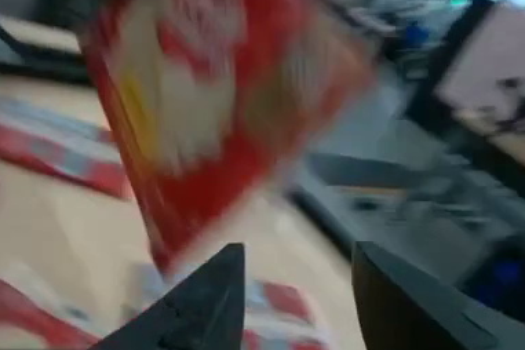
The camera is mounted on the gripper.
The gap between the jaw tips and the label-up popcorn bag located at 222,120 is about 9.2 centimetres.
For the fingertips to be even with the red popcorn bag located at 11,130, the arm must advance 31.1 centimetres.
The red popcorn bag located at 11,130 lies to the gripper's left.
